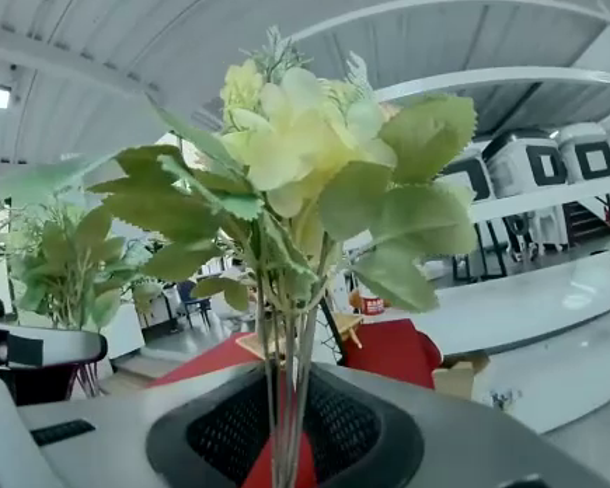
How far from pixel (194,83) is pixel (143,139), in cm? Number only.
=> 91.3
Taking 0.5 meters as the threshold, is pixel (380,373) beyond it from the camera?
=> No.
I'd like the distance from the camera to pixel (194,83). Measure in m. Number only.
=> 1.578
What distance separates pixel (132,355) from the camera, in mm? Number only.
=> 2055
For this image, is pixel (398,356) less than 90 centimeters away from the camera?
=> Yes.
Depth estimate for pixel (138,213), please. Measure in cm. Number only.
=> 8.8
